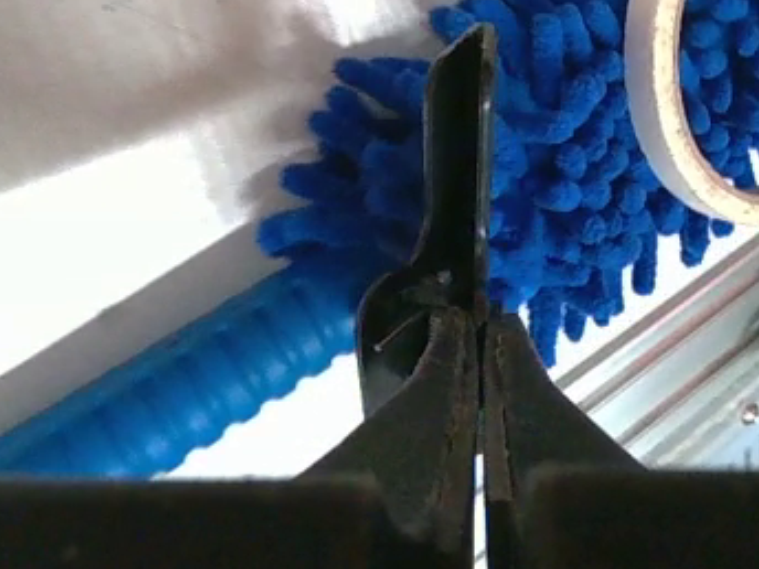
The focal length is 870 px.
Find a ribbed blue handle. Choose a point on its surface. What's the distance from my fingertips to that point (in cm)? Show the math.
Where the fingertips would meet: pixel (480, 328), depth: about 14.9 cm
Ribbed blue handle: pixel (212, 373), depth: about 17.7 cm
Forward = object depth - fingertip depth = 17.7 - 14.9 = 2.8 cm
Right of the fingertips: about -5.5 cm
Down from the fingertips: about 1.3 cm
Distance = sqrt(forward^2 + right^2 + down^2) = sqrt(2.8^2 + (-5.5)^2 + 1.3^2) = 6.3 cm
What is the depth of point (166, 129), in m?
0.174
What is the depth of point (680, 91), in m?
0.204
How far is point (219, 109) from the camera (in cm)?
18.0
